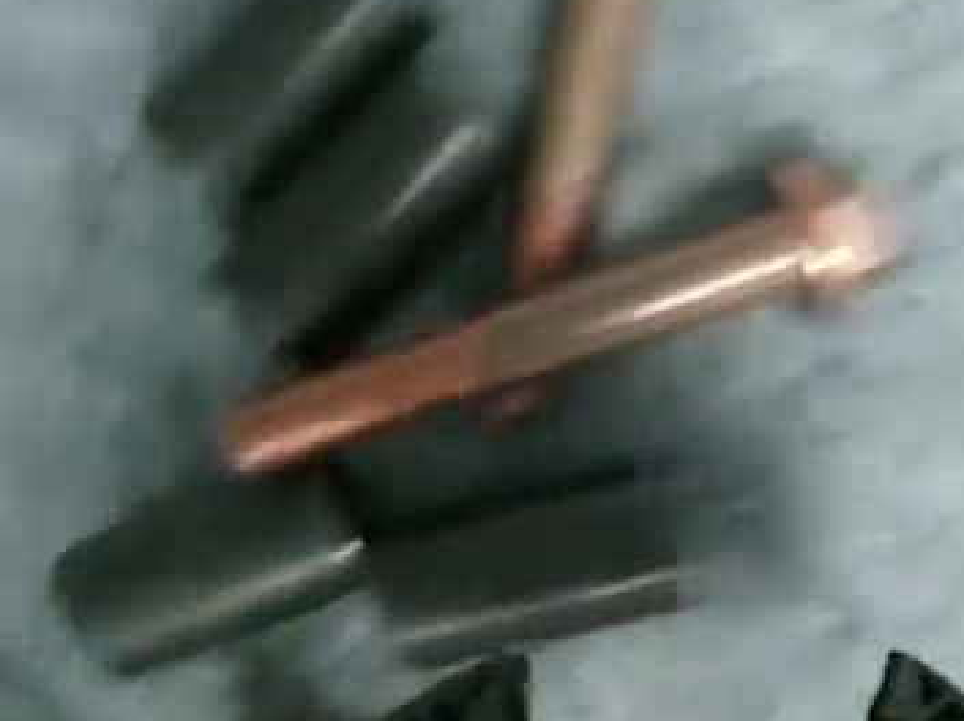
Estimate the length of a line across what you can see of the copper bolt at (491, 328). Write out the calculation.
True size ≈ 7.1 cm
Opposite edges: (235, 408), (872, 212)
Apparent size = √((872 − 235)² + (408 − 212)²) = 666 px
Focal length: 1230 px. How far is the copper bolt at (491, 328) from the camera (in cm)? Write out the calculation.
Depth = focal length × true size / apparent size = 1230 × 7.1 / 666 = 13.1 cm
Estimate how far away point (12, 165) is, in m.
0.151
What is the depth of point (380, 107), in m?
0.133
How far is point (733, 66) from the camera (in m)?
0.144
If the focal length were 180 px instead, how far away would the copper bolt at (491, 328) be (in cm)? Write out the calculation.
Depth = focal length × true size / apparent size = 180 × 7.1 / 666 = 1.9 cm
